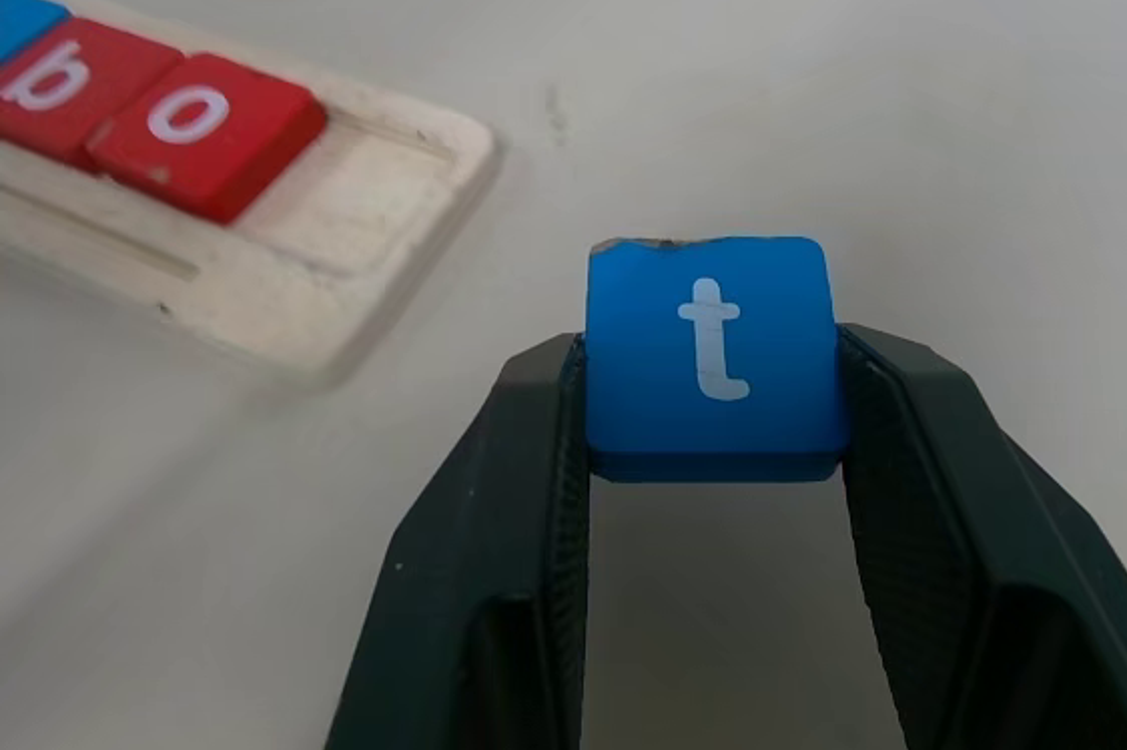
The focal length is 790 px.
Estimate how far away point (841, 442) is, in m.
0.087
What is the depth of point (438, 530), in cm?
6.4
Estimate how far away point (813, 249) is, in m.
0.102
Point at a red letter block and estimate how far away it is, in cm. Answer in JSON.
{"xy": [211, 135], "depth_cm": 14.3}
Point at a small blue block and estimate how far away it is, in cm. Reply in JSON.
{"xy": [29, 15], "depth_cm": 16.5}
